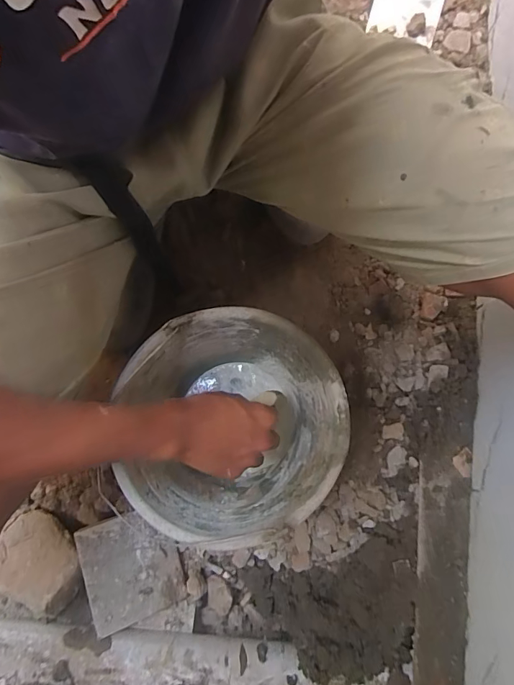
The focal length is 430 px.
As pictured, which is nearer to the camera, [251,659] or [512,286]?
[512,286]

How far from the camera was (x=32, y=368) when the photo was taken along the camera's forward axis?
364mm

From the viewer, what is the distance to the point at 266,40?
0.381m

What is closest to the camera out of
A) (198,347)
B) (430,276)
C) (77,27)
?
(77,27)

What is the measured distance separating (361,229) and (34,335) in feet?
1.014

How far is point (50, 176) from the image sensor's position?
14.67 inches

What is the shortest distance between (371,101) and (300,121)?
0.208ft

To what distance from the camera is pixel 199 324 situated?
19.03 inches

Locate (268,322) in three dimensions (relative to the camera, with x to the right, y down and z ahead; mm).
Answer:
(12, -22, 477)

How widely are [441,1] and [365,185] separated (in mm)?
652

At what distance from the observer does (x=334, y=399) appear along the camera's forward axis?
47.0cm

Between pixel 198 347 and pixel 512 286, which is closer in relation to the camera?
pixel 512 286

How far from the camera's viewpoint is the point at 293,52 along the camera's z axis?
0.379 m

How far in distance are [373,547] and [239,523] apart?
19.6cm

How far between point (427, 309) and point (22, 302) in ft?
1.709

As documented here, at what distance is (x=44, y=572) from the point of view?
1.767 feet

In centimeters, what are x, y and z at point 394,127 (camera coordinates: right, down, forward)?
(11.4, -17.9, 35.5)

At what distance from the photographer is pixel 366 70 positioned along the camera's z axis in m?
0.363

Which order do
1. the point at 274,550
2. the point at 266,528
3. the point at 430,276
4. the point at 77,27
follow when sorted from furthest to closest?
the point at 274,550 → the point at 266,528 → the point at 430,276 → the point at 77,27

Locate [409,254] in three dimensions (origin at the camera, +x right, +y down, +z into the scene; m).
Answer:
(0.140, -0.081, 0.389)

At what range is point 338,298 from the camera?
65.1 centimetres

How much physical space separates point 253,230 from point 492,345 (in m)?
0.384

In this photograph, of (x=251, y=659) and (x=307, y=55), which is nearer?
(x=307, y=55)
